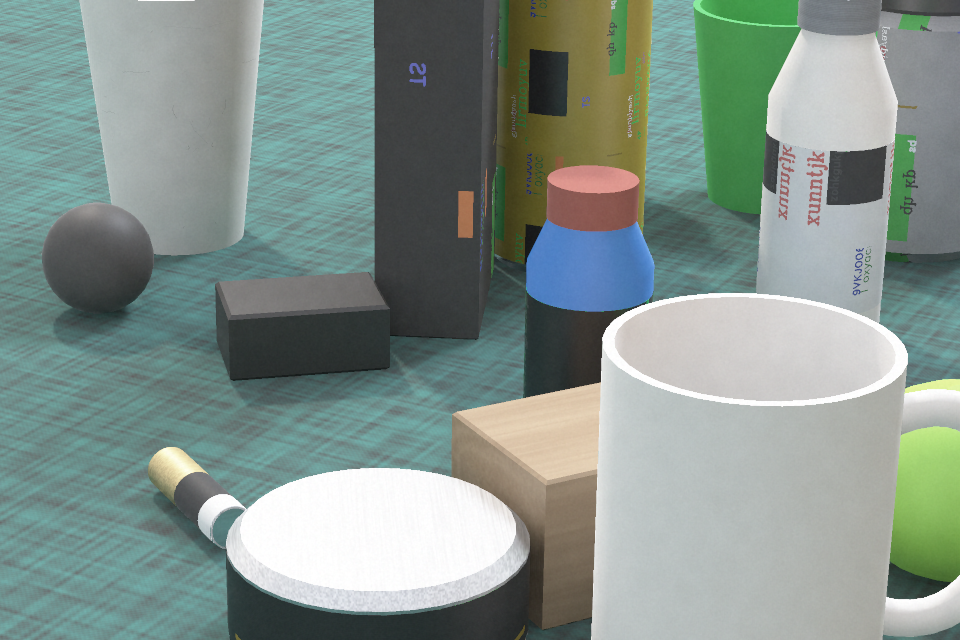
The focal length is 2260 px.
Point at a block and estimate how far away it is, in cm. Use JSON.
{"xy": [302, 326], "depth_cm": 81.5}
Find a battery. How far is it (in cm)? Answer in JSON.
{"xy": [195, 493], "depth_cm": 70.1}
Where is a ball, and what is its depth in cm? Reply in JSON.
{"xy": [97, 258], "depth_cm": 85.4}
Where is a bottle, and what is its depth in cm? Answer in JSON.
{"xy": [829, 162], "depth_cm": 82.5}
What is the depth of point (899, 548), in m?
0.663
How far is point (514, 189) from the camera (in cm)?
91.6
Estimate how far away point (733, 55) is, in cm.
97.7
